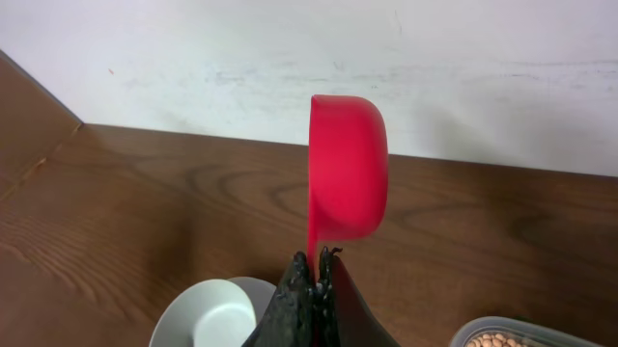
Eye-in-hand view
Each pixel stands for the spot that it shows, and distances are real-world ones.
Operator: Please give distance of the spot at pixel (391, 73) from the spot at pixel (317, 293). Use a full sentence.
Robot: In the real scene, the spot at pixel (391, 73) and the spot at pixel (317, 293) are separated by 13.5 inches, point to point.
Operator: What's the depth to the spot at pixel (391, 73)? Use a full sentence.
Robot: The distance from the camera to the spot at pixel (391, 73) is 14.6 inches.
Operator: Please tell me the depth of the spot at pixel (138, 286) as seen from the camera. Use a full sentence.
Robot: From the lens, the spot at pixel (138, 286) is about 18.7 inches away.
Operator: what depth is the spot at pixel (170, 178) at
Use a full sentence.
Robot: The spot at pixel (170, 178) lies at roughly 24.1 inches from the camera.
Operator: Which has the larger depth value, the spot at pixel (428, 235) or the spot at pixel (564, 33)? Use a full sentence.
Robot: Looking at the spot at pixel (428, 235) and the spot at pixel (564, 33), the one further back is the spot at pixel (428, 235).
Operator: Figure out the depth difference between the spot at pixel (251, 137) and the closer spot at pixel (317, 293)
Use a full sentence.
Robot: From the camera, the spot at pixel (251, 137) is more distant than the spot at pixel (317, 293) by 20.7 inches.
